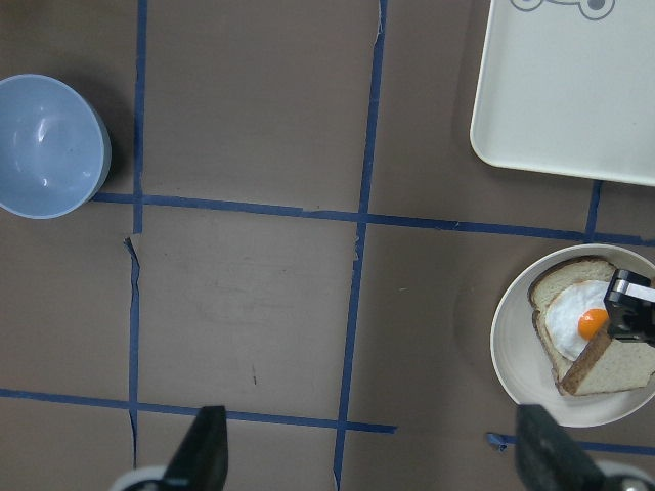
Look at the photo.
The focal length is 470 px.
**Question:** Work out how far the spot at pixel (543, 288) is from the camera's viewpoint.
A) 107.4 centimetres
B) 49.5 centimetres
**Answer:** B) 49.5 centimetres

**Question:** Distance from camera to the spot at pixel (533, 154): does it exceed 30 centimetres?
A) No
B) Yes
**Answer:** B) Yes

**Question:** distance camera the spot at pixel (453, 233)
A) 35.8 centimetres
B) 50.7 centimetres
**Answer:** B) 50.7 centimetres

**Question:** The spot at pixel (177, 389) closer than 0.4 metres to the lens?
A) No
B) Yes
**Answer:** A) No

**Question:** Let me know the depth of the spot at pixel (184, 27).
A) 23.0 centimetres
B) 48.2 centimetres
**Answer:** B) 48.2 centimetres

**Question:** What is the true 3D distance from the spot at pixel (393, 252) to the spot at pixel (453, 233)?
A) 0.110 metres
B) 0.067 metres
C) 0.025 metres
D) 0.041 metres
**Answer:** B) 0.067 metres

